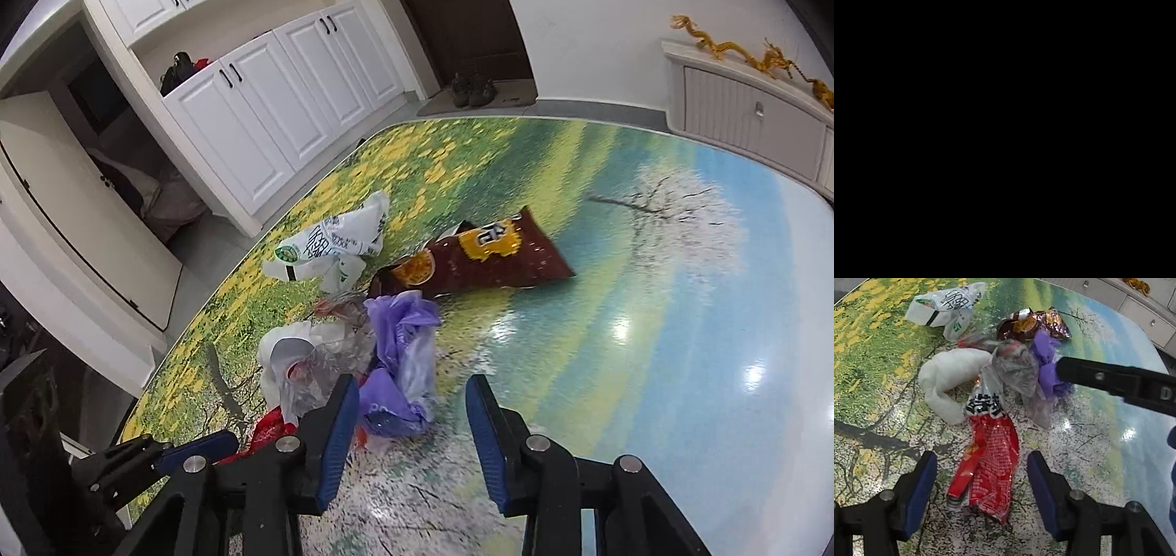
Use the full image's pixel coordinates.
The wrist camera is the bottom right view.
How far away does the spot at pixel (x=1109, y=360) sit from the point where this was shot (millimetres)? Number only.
255
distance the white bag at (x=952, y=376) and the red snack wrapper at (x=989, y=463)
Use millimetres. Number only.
67
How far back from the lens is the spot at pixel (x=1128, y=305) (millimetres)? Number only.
1062
